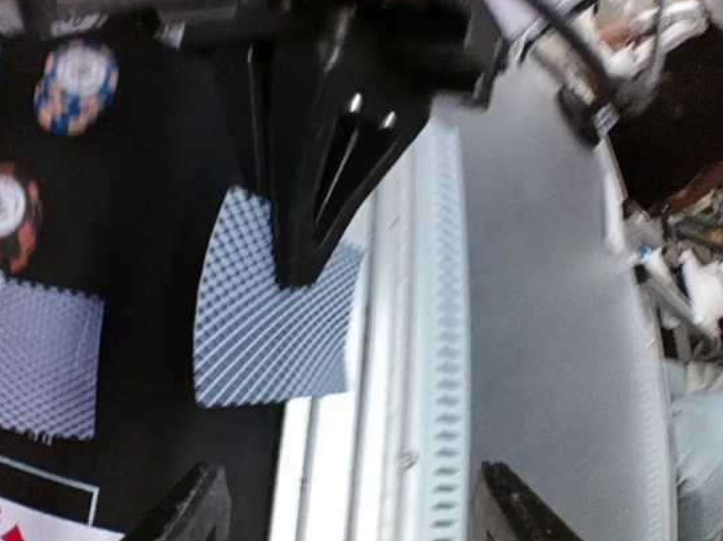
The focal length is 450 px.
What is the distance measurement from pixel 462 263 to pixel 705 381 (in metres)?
0.755

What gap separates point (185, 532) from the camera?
0.071 meters

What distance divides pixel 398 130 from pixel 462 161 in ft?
0.839

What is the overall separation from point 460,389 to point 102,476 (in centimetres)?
21.7

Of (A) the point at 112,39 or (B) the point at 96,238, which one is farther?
(A) the point at 112,39

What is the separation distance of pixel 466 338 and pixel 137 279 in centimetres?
21.4

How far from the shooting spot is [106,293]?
0.178 m

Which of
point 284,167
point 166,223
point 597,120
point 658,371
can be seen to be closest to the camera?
point 284,167

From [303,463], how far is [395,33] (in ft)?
0.622

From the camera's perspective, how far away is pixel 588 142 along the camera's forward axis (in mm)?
653

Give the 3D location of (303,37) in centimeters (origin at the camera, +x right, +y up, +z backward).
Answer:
(-1.5, 6.2, -10.9)

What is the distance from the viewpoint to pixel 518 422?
308 mm

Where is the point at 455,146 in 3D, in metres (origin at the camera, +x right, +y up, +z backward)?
(0.085, 0.111, -0.389)

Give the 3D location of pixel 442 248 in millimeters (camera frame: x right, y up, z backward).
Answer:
(58, 16, -323)

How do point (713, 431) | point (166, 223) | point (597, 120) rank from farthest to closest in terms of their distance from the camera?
1. point (597, 120)
2. point (713, 431)
3. point (166, 223)

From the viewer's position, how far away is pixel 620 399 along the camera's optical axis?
0.424 metres

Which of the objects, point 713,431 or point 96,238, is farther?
point 713,431

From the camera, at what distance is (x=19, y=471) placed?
0.129 m

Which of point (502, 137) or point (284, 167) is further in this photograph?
point (502, 137)

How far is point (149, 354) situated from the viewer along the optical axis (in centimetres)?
18.1

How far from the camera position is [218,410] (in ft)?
0.627

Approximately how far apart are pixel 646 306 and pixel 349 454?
553 mm

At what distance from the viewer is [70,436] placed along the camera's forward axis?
0.145 m
